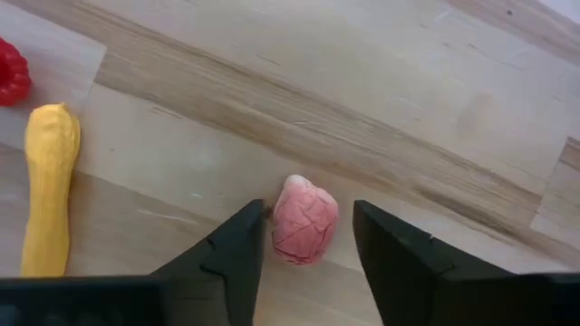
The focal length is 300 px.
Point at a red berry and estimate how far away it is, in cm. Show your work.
Position in the image: (14, 73)
Edge pixels: (15, 48), (15, 104)
Span in the image = 104 - 48 = 56 px
Actual span: about 1.7 cm
Distance = focal length * actual span / span in the image = 300 * 1.7 / 56 = 9.1 cm
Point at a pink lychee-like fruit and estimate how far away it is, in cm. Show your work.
Position in the image: (304, 230)
Edge pixels: (287, 261), (317, 187)
Span in the image = sqrt((317 - 287)^2 + (261 - 187)^2) = 80 px
Actual span: about 2.7 cm
Distance = focal length * actual span / span in the image = 300 * 2.7 / 80 = 10.1 cm
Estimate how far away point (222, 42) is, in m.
0.105
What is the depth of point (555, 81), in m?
0.123
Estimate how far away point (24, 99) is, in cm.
9.8
